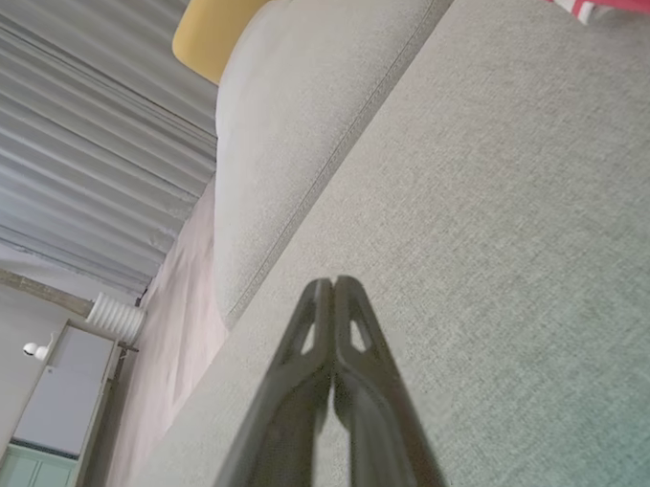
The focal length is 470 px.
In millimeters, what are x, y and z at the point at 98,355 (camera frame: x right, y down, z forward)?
(-1382, 684, 2853)

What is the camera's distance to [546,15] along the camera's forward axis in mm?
236

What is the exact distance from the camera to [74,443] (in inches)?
90.22

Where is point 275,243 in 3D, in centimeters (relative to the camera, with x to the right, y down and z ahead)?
(-6.3, 0.0, 59.5)

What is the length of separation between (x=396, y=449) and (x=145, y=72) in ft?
12.26

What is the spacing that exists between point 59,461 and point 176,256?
5.258ft

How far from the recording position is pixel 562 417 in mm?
137

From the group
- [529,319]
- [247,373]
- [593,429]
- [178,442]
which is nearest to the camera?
[593,429]

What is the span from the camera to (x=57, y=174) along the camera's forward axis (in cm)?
354.9

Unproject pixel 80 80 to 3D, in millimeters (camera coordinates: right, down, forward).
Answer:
(-1700, -1133, 3298)

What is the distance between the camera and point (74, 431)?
2343mm

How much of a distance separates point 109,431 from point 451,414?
306.5 cm

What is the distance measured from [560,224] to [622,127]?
0.04 metres

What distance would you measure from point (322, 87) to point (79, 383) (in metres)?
2.60

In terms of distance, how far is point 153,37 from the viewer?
10.723 feet

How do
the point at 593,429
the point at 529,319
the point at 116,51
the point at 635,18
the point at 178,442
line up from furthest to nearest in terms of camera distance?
1. the point at 116,51
2. the point at 178,442
3. the point at 635,18
4. the point at 529,319
5. the point at 593,429

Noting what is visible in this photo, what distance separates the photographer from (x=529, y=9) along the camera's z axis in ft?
0.82

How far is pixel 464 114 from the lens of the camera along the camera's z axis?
0.26 m

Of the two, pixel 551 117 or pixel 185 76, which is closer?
pixel 551 117

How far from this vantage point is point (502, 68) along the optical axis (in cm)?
24.6

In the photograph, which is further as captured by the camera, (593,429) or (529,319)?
(529,319)

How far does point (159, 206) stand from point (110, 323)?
104.5 centimetres

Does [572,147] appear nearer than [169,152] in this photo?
Yes
